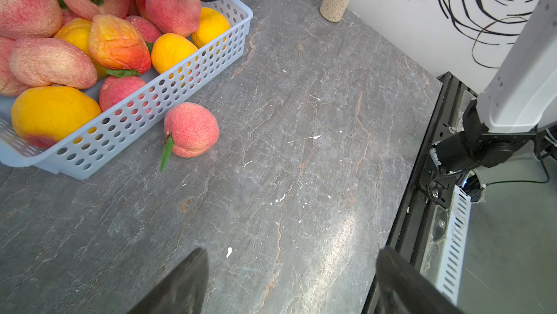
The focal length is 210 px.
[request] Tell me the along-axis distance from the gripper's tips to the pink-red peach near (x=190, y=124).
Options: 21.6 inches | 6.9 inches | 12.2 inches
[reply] 6.9 inches
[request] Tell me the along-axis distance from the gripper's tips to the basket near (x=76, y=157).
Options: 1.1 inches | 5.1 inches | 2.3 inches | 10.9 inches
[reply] 5.1 inches
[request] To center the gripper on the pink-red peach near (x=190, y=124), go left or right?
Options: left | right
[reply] left
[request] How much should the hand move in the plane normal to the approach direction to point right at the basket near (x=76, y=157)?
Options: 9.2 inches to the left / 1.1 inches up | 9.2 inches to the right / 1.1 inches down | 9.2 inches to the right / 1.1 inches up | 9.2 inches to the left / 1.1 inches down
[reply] 9.2 inches to the left / 1.1 inches down
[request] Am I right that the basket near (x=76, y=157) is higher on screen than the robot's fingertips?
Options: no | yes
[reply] yes
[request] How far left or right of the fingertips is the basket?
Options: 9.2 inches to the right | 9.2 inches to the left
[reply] 9.2 inches to the left
